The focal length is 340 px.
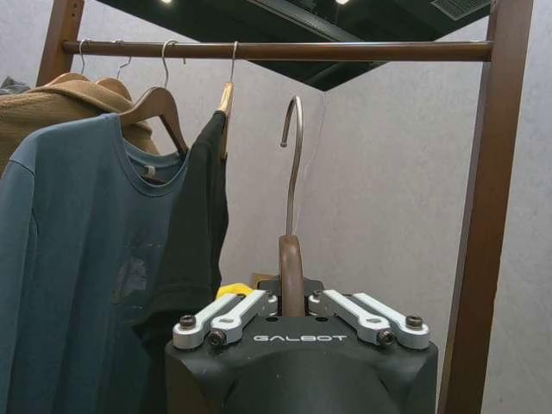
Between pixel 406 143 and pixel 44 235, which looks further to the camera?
pixel 406 143

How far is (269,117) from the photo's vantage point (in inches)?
91.40

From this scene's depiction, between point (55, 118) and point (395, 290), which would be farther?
point (395, 290)

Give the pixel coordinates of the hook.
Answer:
[296,159]

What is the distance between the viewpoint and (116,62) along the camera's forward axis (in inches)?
71.52

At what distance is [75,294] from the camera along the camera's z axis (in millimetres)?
442

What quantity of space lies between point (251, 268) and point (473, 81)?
164.4 centimetres

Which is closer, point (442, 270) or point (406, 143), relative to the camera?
point (442, 270)

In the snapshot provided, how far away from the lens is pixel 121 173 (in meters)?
0.48

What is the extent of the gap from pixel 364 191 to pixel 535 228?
786 mm

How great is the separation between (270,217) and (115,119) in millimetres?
1911

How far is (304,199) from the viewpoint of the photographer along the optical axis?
2.30 m

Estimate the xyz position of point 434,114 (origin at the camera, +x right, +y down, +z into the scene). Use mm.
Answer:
(677, -396, 1407)

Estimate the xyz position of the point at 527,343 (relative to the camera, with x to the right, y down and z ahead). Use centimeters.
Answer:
(77.6, 41.1, 102.1)

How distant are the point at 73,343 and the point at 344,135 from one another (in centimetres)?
183.6

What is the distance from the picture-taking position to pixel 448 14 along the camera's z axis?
11.417 ft

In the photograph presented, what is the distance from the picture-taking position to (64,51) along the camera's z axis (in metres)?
0.63

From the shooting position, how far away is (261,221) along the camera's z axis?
2.33 metres

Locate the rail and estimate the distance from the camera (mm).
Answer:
(345, 51), 466 mm
